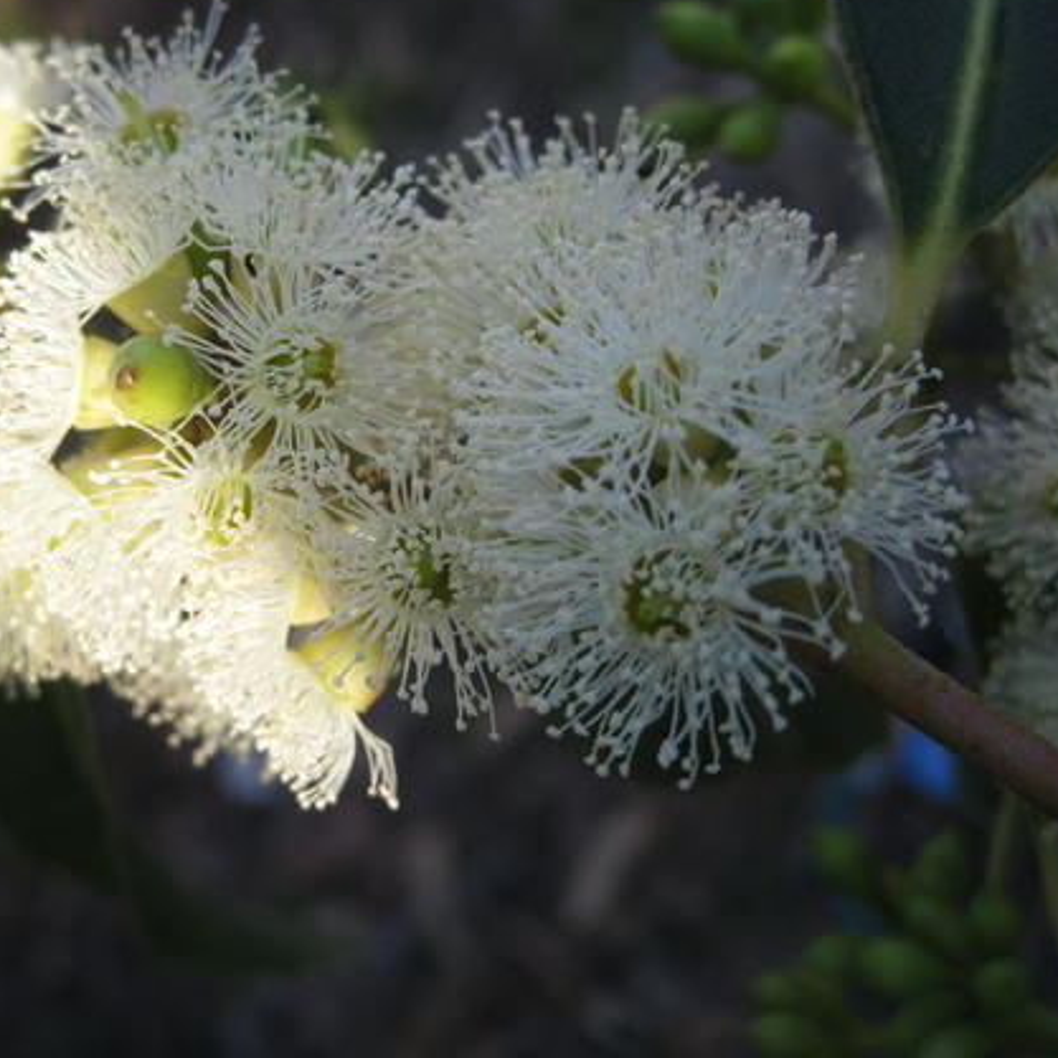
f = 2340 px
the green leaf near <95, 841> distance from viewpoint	8.3 in
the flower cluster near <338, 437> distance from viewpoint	6.7 in
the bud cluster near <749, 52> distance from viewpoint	8.6 in
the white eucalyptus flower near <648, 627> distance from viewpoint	6.4 in
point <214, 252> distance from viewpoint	6.7 in
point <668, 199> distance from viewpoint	6.8 in
